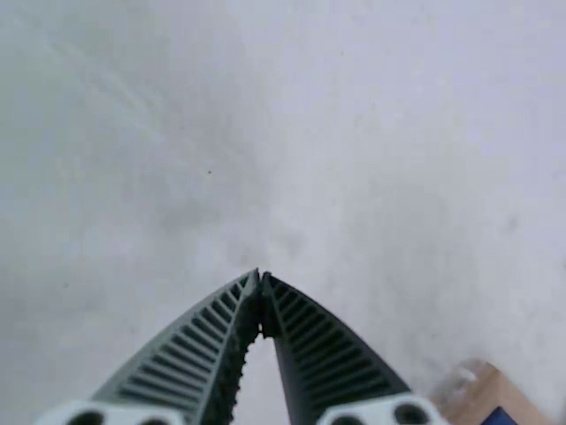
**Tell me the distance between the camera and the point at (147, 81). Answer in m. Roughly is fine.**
0.14 meters

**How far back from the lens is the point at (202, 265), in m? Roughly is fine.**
0.14 meters

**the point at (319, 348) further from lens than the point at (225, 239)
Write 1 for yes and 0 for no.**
0

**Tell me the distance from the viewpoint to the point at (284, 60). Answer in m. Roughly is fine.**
0.14 meters

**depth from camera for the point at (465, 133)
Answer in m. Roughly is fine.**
0.15 meters

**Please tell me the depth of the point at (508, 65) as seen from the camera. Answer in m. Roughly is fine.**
0.15 meters

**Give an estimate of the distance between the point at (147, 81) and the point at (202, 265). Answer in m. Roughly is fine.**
0.06 meters

